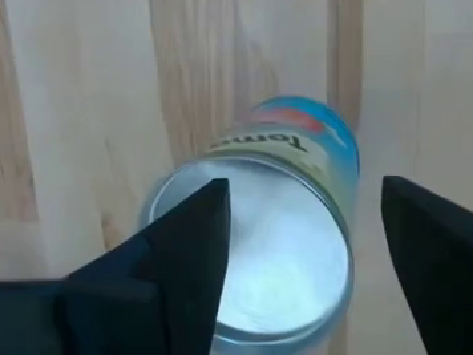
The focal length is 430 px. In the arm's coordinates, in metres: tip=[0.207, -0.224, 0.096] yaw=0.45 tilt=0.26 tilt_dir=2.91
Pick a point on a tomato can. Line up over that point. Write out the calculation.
Tomato can: at (267, 229)
Where the gripper would land: (308, 183)
Error right in the image: about -0.011 m
Error up in the image: about -0.013 m
Image right, in the arm's axes = (cos(yaw), sin(yaw)) = (cos(0.45), sin(0.45)) = (0.900, 0.435)
Image up, in the arm's axes = (-sin(yaw), cos(yaw)) = (-0.435, 0.900)
Move = error right * image right + error up * image up = -0.011 * (0.900, 0.435) + (-0.013) * (-0.435, 0.900) = (-0.004, -0.016) m
Target = tip + move = (0.207, -0.224) + (-0.004, -0.016) = (0.203, -0.240) m
Length of the move = sqrt((-0.004)^2 + (-0.016)^2) = 0.016 m
Lined up already (within 0.02 m)? 0.016 < 0.02, so yes
